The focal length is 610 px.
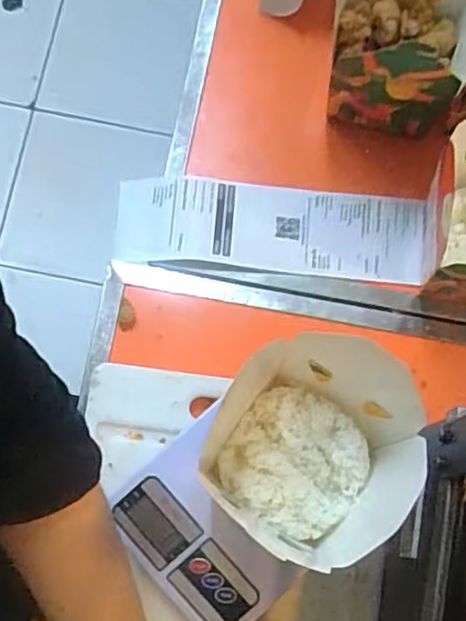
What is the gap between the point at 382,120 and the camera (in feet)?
1.826

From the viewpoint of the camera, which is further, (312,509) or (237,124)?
(237,124)

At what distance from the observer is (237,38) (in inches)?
24.51

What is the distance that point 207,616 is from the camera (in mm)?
413

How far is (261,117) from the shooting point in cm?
59.1

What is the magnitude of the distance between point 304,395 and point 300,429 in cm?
2.4

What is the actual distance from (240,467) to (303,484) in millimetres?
43

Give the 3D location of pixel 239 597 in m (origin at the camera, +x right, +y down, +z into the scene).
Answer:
(0.005, 0.209, 0.414)

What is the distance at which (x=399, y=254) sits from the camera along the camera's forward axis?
540mm

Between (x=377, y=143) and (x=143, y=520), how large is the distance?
0.377 meters

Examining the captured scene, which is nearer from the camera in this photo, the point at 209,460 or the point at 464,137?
the point at 209,460

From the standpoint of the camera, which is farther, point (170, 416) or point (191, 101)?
point (191, 101)

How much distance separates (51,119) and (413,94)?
4.258 ft

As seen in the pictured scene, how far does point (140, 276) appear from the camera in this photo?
52.9 cm

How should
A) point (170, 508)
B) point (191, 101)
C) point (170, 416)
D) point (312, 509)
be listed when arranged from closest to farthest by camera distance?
point (312, 509)
point (170, 508)
point (170, 416)
point (191, 101)

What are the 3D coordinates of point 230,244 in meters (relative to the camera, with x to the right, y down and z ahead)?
(-0.002, -0.050, 0.536)

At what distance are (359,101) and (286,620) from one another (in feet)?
1.373

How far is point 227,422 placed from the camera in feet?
1.311

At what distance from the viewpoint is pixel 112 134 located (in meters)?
1.687

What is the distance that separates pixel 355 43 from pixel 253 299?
0.226 m

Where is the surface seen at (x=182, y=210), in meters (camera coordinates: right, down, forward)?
(-0.043, -0.080, 0.550)

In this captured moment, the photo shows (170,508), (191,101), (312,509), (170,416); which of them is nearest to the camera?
(312,509)

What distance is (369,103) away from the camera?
1.768ft
